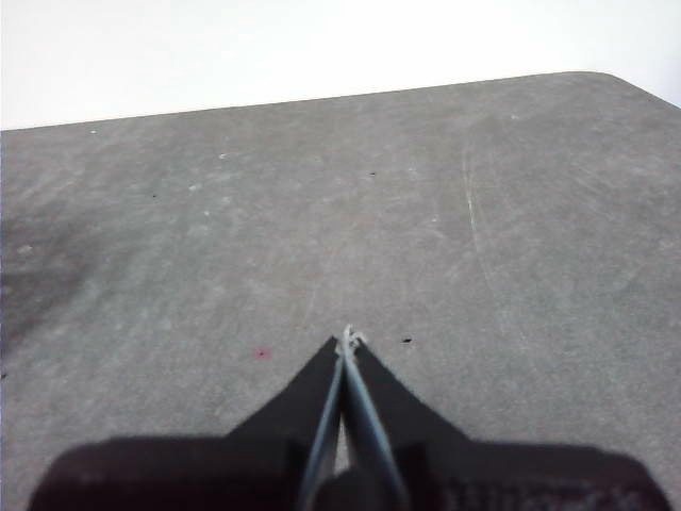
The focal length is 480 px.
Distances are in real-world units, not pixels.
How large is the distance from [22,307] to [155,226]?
12.5 centimetres

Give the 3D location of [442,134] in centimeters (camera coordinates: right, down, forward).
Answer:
(11.0, -14.2, 57.0)

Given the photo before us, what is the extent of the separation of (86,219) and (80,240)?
0.039 meters

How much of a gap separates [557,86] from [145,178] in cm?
56.3

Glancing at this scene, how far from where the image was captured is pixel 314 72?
27.40 inches

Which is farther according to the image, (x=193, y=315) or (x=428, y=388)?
(x=193, y=315)

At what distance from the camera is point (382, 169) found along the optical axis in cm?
50.1

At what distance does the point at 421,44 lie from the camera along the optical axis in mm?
681

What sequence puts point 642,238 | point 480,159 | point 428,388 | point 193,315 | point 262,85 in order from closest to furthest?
point 428,388, point 193,315, point 642,238, point 480,159, point 262,85

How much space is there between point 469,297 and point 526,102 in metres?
0.417

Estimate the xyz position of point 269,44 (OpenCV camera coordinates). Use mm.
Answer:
(-110, -292, 671)

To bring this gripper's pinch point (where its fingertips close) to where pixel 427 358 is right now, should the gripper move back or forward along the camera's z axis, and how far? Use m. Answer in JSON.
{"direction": "forward", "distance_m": 0.148}

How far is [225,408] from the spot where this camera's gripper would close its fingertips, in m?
0.159

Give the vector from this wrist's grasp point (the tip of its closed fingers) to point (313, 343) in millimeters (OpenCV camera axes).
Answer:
(-22, 30, 167)

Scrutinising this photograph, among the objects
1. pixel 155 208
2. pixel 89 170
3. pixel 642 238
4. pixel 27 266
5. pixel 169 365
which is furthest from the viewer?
pixel 89 170

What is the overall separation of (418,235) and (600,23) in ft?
1.681

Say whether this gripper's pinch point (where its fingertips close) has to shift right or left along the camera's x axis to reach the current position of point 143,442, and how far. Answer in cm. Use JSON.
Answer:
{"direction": "left", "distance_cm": 2.4}

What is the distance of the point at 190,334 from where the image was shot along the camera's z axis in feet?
1.037

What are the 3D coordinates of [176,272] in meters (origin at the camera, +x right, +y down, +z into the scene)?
(-0.136, 0.014, 0.378)

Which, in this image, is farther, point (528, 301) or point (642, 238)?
point (642, 238)

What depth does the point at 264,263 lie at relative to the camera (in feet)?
1.241

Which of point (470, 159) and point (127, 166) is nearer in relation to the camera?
point (470, 159)

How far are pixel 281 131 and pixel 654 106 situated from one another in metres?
0.461

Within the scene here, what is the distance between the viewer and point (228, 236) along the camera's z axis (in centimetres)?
41.6

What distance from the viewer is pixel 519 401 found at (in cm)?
25.3

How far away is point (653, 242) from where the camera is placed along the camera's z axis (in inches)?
14.00

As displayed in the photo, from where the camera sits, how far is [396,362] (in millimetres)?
282
